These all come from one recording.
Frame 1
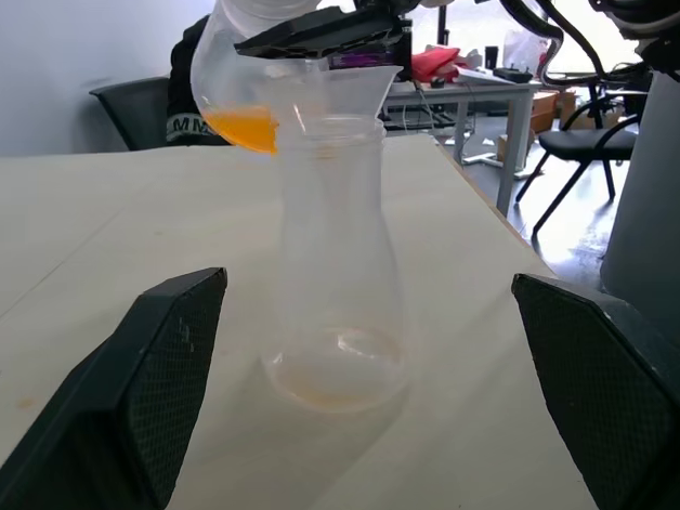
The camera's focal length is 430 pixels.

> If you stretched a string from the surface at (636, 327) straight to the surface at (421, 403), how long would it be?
Measured point to point, the surface at (636, 327) and the surface at (421, 403) are 16.4 centimetres apart.
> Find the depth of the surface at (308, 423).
The camera is separated from the surface at (308, 423) by 20.8 centimetres.
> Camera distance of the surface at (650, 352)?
Seen from the camera, the surface at (650, 352) lies at a depth of 6.2 centimetres.
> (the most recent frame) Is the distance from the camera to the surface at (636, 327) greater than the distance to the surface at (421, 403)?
No.
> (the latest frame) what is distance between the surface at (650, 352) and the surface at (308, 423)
The estimated distance from the surface at (308, 423) to the surface at (650, 352) is 17.3 centimetres.
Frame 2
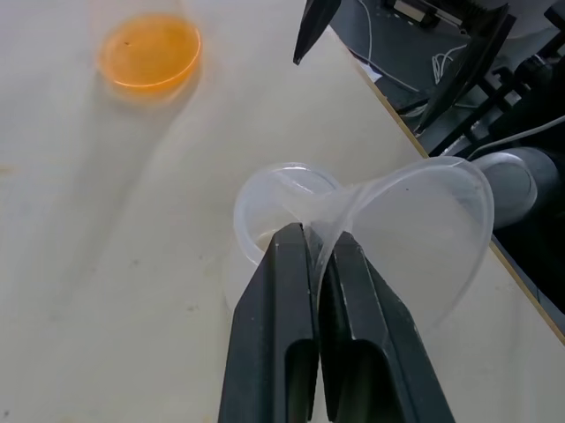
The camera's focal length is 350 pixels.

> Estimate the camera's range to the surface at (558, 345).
The estimated depth of the surface at (558, 345) from the camera is 26.4 centimetres.
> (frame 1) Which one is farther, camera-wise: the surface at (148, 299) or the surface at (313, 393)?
Of the surface at (148, 299) and the surface at (313, 393), the one with the larger depth is the surface at (313, 393).
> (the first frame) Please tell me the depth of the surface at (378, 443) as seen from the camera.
Seen from the camera, the surface at (378, 443) lies at a depth of 19.7 centimetres.
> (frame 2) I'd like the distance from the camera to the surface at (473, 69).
The z-distance from the camera to the surface at (473, 69) is 18.5 centimetres.
